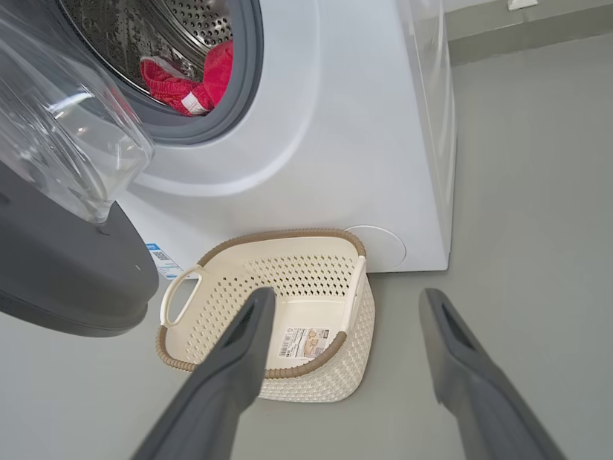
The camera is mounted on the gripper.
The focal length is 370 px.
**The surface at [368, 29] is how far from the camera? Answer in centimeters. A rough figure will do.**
around 35 cm

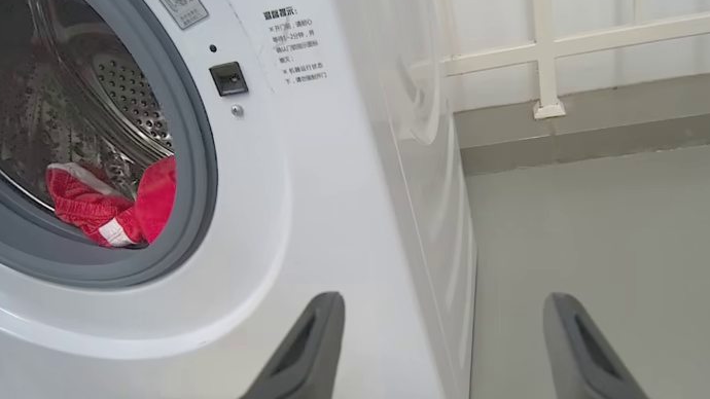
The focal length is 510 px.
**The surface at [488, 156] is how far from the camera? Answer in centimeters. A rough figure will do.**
around 120 cm

